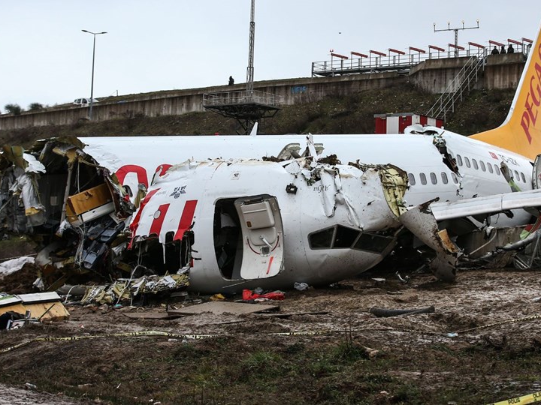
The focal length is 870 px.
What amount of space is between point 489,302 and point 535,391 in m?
7.03

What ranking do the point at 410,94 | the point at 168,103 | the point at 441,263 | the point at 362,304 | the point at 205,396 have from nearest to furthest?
the point at 205,396
the point at 362,304
the point at 441,263
the point at 410,94
the point at 168,103

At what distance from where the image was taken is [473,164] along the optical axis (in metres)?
24.3

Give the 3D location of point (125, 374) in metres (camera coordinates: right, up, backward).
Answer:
(-1.64, -1.95, -9.91)

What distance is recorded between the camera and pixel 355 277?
66.1ft

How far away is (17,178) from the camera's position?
20.0 meters

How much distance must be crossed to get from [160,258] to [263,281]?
2445 millimetres

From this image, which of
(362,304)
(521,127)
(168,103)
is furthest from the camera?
(168,103)

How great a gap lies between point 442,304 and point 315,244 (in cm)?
335

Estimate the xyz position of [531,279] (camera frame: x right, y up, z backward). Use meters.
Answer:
(5.41, -1.60, -17.85)

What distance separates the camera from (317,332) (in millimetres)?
11954

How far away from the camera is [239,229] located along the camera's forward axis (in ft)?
59.8

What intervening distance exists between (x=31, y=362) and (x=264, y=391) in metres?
3.66

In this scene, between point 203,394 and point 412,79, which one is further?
point 412,79

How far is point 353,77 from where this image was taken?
6620 centimetres

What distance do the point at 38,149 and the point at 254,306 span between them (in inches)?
315

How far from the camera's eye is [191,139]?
22689 millimetres

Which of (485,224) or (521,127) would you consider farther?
(521,127)

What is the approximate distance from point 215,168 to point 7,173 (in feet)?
17.1

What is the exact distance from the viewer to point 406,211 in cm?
1803

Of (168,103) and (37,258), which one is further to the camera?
(168,103)

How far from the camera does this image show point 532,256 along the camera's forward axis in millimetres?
20417

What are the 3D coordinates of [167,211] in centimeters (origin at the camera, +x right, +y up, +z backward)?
(-215, -20, -1817)
